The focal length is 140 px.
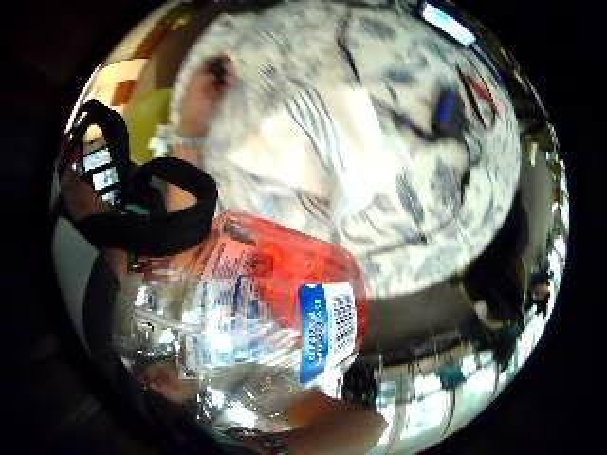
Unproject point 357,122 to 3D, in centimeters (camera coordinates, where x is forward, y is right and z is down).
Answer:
(14.4, 5.9, -11.5)

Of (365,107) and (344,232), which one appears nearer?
(365,107)

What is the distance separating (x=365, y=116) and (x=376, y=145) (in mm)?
38

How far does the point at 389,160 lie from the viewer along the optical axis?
180mm

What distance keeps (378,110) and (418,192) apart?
5.38 inches

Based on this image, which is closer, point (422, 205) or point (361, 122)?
point (361, 122)

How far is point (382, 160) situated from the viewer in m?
0.184

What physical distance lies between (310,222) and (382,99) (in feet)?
0.746

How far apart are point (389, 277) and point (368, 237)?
0.112 metres

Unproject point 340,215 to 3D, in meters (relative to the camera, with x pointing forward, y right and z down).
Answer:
(0.174, 0.040, -0.005)

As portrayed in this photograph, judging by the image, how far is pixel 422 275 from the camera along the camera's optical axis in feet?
0.787

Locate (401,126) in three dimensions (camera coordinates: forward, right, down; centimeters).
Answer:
(15.7, 13.3, -13.3)

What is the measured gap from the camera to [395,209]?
20.8 cm

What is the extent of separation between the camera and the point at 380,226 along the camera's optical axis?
22.5 centimetres

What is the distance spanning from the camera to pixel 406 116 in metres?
0.148

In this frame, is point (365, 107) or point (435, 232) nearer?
point (365, 107)

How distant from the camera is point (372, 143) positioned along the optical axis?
0.153m

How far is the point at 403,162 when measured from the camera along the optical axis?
177 millimetres

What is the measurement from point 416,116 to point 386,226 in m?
0.182

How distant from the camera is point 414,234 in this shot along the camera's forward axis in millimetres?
214

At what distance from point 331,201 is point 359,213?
0.077 meters
